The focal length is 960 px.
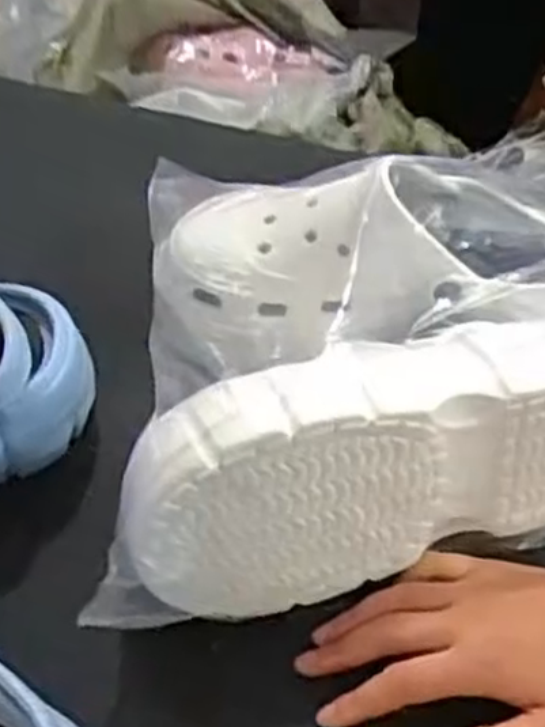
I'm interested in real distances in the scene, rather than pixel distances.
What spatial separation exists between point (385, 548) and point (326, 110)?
0.781 metres

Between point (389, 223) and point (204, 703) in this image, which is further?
point (389, 223)

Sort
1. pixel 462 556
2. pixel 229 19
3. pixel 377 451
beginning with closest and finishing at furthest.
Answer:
pixel 377 451 < pixel 462 556 < pixel 229 19

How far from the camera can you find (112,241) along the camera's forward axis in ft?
2.449

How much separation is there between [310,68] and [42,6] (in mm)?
834

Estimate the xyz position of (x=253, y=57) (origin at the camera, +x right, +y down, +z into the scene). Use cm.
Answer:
(-2.2, -38.3, 124.0)

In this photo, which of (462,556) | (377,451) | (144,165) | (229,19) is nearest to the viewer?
(377,451)

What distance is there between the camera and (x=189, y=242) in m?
0.534

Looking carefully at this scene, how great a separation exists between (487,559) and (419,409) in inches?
3.95

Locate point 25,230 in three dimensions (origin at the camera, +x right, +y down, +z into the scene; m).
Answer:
(-0.190, -0.102, 0.764)

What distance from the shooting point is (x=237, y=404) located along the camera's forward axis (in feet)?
1.378

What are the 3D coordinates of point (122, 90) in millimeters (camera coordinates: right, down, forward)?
(-184, -337, 1232)

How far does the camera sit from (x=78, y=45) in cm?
114.3

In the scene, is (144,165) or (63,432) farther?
(144,165)

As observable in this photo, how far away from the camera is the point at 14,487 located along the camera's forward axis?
0.537 meters

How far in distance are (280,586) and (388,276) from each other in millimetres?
174

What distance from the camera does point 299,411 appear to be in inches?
16.32

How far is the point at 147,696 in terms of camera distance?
0.439m

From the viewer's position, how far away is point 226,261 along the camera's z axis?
52.3 cm

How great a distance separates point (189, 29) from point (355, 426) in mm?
937

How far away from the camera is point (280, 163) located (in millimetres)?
728

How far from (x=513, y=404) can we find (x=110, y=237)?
1.322ft

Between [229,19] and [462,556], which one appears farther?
[229,19]
